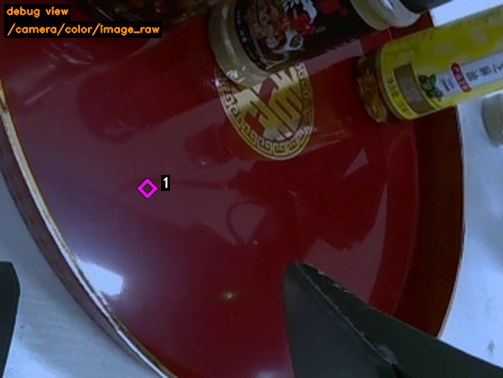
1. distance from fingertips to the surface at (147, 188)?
3 in from the fingertips.
